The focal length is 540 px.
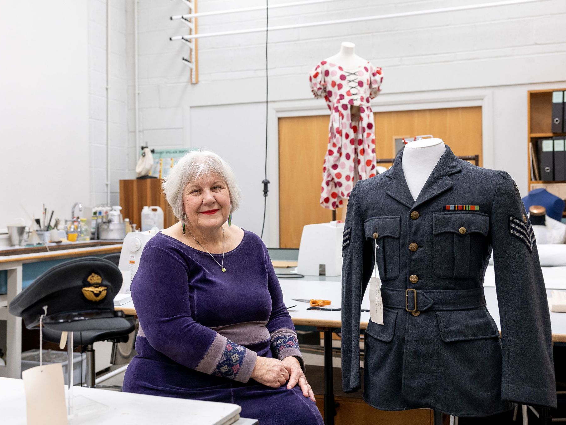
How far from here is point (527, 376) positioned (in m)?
1.36

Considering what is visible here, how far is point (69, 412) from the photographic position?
3.39 feet

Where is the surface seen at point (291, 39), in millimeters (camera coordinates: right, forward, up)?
(82, 5561, 1763)

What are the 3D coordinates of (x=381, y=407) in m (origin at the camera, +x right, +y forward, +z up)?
(0.27, 1.47, -0.52)

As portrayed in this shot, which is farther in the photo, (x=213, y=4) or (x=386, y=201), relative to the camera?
(x=213, y=4)

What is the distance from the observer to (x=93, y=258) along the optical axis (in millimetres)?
1308

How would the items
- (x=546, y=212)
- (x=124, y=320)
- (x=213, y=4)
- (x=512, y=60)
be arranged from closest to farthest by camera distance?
(x=124, y=320) < (x=546, y=212) < (x=512, y=60) < (x=213, y=4)

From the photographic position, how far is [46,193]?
16.3 feet

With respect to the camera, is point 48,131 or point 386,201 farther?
point 48,131

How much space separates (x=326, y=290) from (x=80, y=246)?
106 inches

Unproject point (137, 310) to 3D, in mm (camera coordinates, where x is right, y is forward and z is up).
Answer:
(-417, 1551, -280)

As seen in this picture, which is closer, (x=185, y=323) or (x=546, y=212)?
(x=185, y=323)

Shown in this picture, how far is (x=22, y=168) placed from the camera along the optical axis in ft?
15.3

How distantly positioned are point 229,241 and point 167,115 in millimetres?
4600

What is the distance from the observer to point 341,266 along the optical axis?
3.22 m

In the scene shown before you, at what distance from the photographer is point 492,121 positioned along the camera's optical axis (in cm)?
503

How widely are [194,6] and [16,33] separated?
200 cm

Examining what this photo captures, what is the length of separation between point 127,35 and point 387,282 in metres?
5.53

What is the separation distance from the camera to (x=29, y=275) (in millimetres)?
3656

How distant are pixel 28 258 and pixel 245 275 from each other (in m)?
2.39

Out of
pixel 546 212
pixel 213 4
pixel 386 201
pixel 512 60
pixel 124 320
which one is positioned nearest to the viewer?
pixel 124 320

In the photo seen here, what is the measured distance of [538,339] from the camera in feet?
4.51

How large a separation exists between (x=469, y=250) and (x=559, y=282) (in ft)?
5.12
